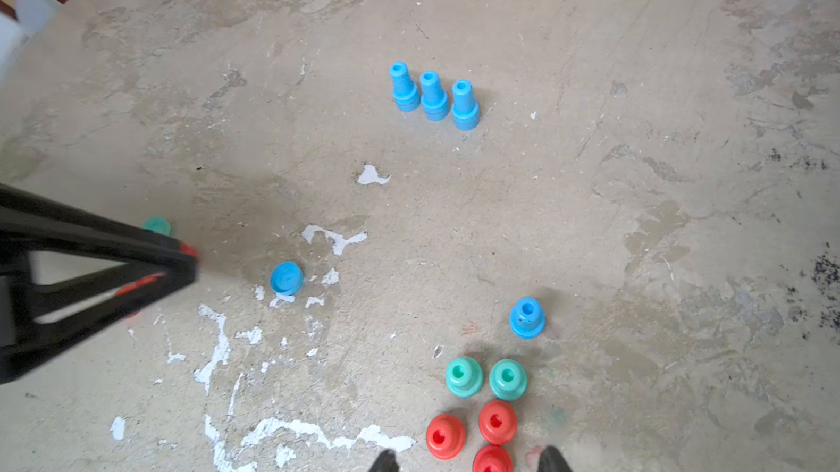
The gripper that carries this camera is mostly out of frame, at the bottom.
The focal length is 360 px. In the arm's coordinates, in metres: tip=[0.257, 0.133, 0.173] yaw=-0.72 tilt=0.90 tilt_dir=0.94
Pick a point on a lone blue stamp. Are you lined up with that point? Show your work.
Lone blue stamp: pixel (527, 317)
Spot straight below the gripper: (492, 454)
Error right in the picture ≈ 0.027 m
Error up in the picture ≈ 0.080 m
Picture right, in the arm's axes = (cos(yaw), sin(yaw)) = (cos(-0.72), sin(-0.72)) = (0.752, -0.659)
Picture up, in the arm's axes = (-sin(yaw), cos(yaw)) = (0.659, 0.752)
Move = error right × picture right + error up × picture up = 0.027 × (0.752, -0.659) + 0.080 × (0.659, 0.752) = (0.073, 0.042) m
Target = tip + move = (0.257, 0.133) + (0.073, 0.042) = (0.330, 0.175) m
Distance to move = √(0.073² + 0.042²) = 0.084 m
Lined up (within 0.02 m)? 0.084 ≥ 0.02, so no
